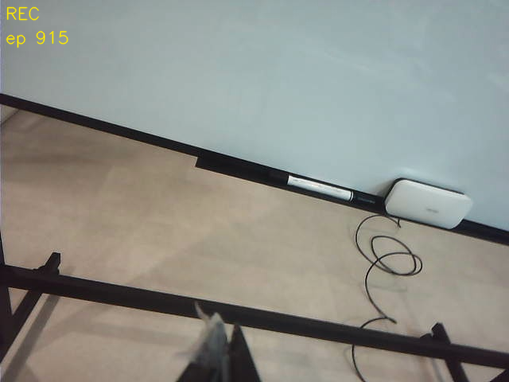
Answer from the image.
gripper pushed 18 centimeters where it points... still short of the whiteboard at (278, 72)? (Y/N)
Y
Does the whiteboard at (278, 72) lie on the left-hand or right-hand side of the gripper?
right
